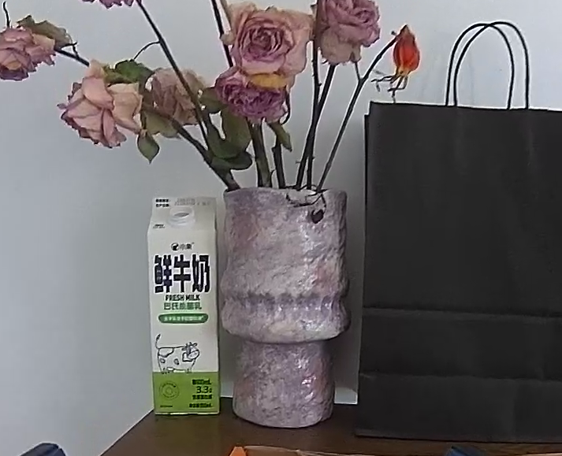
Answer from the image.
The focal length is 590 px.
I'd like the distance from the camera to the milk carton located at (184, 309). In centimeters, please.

60.2

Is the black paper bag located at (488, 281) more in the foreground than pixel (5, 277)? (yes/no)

Yes.

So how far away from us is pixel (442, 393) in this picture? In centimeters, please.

53.7

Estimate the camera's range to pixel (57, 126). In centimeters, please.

72.4

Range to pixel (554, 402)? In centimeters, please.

51.4

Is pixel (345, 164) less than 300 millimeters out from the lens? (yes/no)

No.

